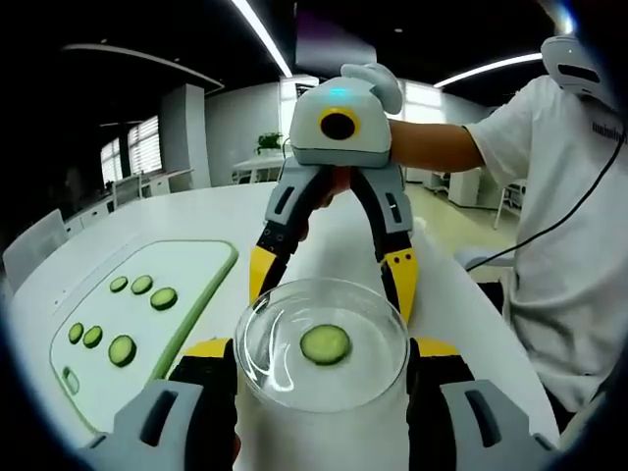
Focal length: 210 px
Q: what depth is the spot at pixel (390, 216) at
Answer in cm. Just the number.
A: 14.7
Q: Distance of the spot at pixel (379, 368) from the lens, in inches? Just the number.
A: 4.3
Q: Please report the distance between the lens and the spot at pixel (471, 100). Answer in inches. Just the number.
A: 129.3
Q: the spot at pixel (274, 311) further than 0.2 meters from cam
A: no
